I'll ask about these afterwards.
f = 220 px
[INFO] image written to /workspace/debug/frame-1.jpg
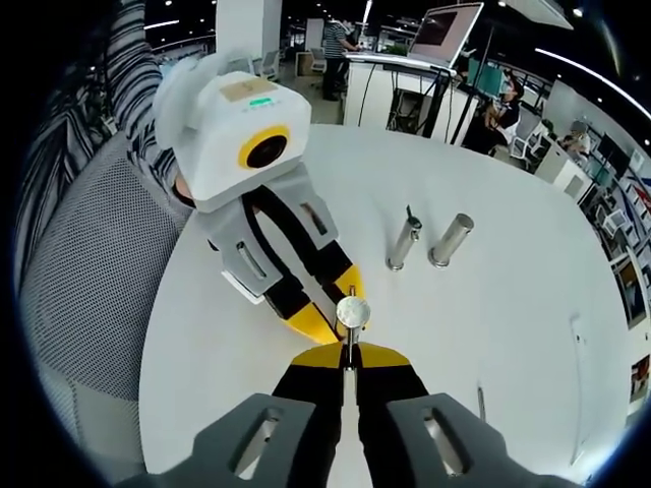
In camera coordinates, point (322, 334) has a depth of 5.1 inches.
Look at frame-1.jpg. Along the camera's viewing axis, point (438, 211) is 10.6 inches out.
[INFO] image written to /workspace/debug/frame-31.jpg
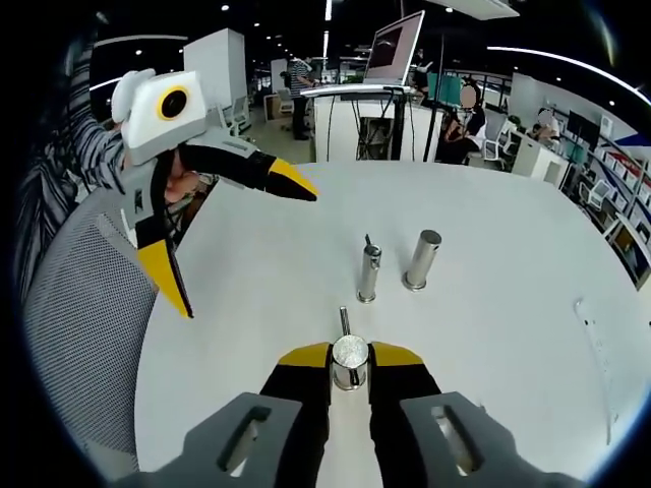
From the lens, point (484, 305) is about 7.4 inches away.
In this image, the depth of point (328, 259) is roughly 9.4 inches.
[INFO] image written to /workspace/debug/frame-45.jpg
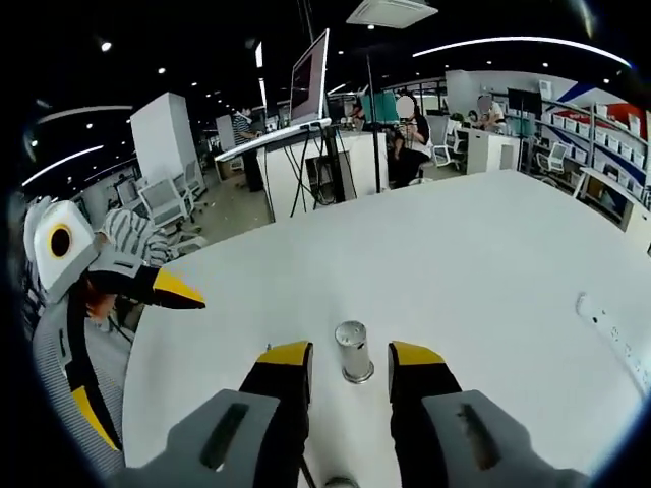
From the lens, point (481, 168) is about 97.8 inches away.
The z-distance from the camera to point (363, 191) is 79.1 inches.
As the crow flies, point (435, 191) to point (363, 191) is 63.4 inches.
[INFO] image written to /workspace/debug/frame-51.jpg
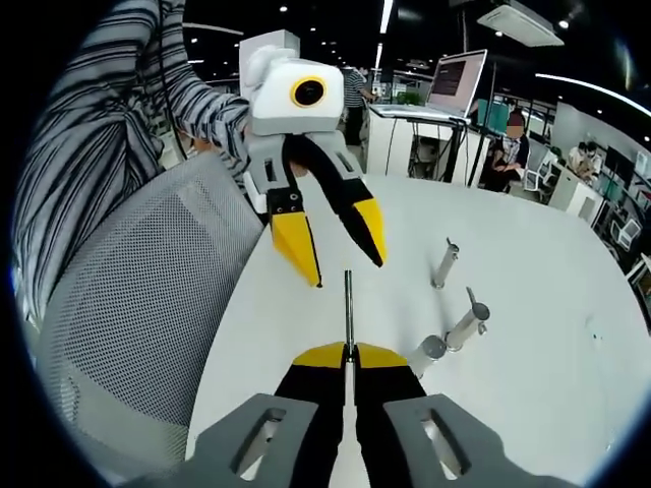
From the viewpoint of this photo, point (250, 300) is 9.2 inches away.
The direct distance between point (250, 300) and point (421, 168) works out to 102.8 inches.
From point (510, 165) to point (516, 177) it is 5.8 inches.
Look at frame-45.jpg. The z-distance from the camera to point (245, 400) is 2.2 inches.
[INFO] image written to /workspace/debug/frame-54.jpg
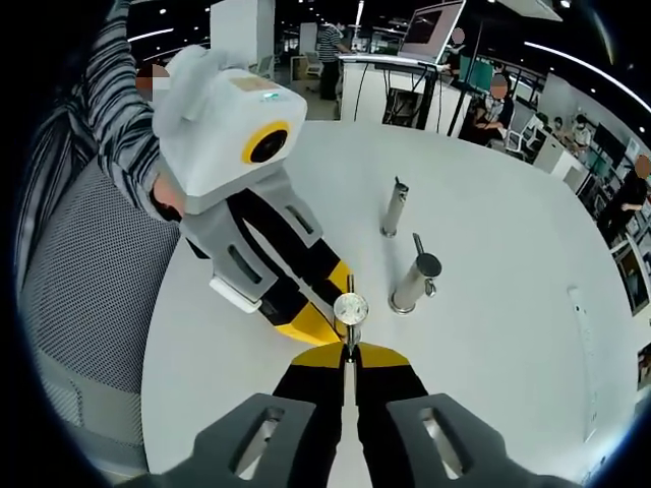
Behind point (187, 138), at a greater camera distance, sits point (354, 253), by 5.9 inches.
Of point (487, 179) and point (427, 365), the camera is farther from point (487, 179).
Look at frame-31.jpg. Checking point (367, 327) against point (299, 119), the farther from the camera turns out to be point (299, 119).
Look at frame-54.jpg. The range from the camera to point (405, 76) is 51.6 inches.
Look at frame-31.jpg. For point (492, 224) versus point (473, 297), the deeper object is point (492, 224).
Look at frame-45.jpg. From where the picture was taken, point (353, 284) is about 9.7 inches away.
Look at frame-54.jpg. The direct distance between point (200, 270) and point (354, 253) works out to 6.5 inches.
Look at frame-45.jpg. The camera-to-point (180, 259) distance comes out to 13.9 inches.
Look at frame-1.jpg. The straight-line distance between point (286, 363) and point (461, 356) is 6.2 inches.
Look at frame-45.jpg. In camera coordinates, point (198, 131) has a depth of 132.7 inches.
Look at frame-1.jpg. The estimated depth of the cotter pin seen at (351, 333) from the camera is 4.7 inches.
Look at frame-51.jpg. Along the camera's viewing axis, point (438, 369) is 6.7 inches out.
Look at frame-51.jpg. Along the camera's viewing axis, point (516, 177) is 61.6 inches out.
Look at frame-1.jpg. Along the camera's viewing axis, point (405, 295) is 7.7 inches out.
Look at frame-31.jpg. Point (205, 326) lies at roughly 6.8 inches from the camera.
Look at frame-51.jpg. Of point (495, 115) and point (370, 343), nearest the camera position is point (370, 343).
